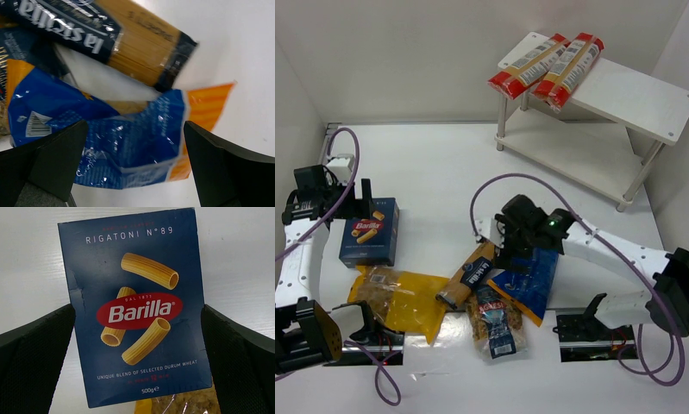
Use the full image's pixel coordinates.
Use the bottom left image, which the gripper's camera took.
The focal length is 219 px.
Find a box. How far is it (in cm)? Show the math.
Location: (134, 259)
Endpoints: (125, 215), (151, 397)
Span in the image = √((151 − 125)² + (397 − 215)²) = 184 px
Physical span ≈ 19.0 cm
Depth = focal length × physical span ÷ span in the image = 219 × 19.0 ÷ 184 = 22.6 cm
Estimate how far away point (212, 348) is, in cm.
11.8
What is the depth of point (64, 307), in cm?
13.7
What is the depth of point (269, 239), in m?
0.305
